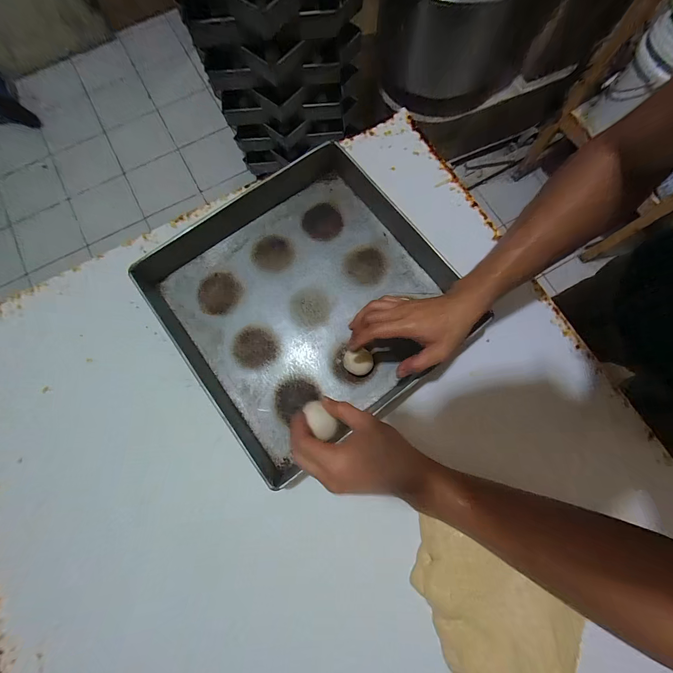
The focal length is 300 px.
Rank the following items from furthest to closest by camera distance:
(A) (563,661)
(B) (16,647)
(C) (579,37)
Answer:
(C) (579,37) → (B) (16,647) → (A) (563,661)

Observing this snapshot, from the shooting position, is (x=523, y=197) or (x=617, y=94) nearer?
(x=617, y=94)

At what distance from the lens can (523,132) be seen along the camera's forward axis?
4.454 feet

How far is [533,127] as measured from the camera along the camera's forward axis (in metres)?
1.347

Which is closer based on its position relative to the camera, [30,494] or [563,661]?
[563,661]

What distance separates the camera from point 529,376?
1.625 feet

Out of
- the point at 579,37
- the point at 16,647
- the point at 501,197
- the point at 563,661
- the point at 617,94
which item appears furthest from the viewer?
the point at 501,197

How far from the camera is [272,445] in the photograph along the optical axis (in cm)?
47.1

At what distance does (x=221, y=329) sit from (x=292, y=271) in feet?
0.524

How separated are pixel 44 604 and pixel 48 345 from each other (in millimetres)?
390

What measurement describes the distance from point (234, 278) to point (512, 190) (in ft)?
5.009

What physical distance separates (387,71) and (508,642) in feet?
4.854

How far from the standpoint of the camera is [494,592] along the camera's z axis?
395 mm

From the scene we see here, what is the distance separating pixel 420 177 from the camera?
0.569m

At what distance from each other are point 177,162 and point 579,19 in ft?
5.601

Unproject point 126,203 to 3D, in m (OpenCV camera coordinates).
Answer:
(-1.183, -0.746, 1.678)

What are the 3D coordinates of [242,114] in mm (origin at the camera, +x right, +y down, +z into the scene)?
(-320, -758, 1017)

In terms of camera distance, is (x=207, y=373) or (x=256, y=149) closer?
(x=207, y=373)

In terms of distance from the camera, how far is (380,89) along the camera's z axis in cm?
111.8

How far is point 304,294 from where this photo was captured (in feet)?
1.730

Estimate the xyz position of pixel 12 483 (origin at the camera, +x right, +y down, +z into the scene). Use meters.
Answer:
(-0.508, 0.231, 0.467)

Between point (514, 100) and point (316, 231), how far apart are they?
1188 millimetres

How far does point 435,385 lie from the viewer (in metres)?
0.494
